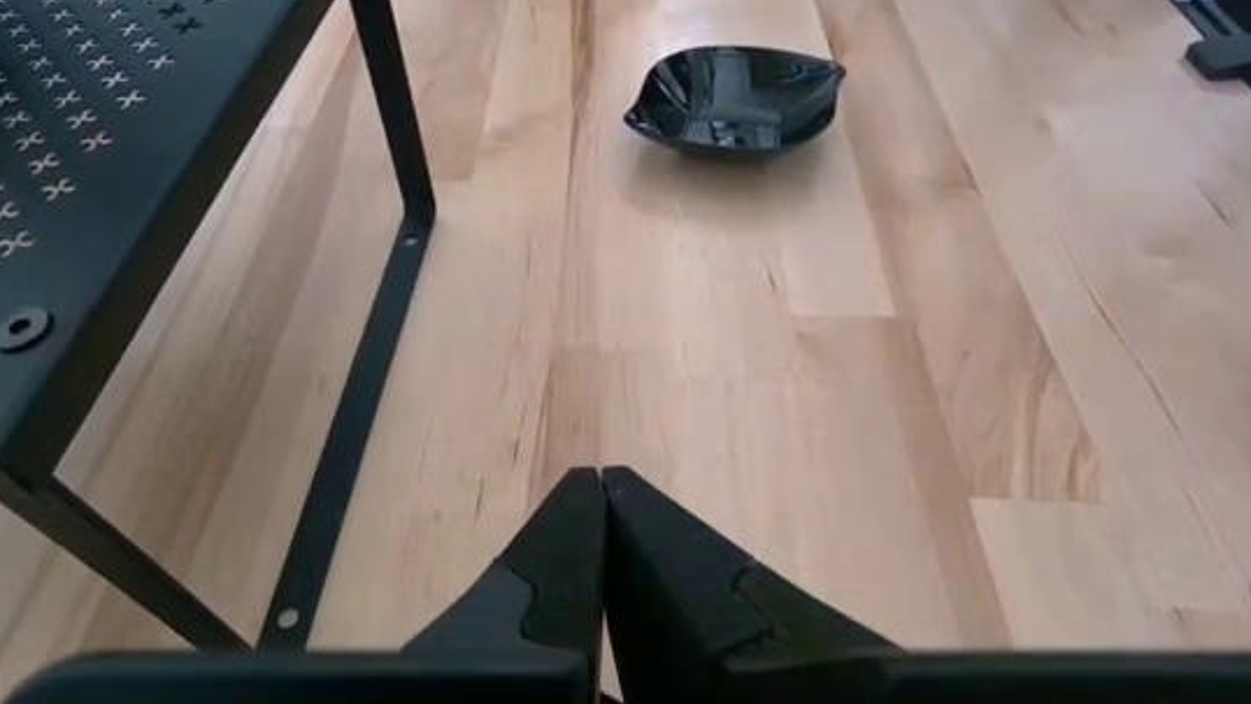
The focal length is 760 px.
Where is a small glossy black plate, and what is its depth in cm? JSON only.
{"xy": [733, 101], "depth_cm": 36.0}
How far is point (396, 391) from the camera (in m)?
0.290
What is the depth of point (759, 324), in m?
0.298
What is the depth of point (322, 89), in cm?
42.7
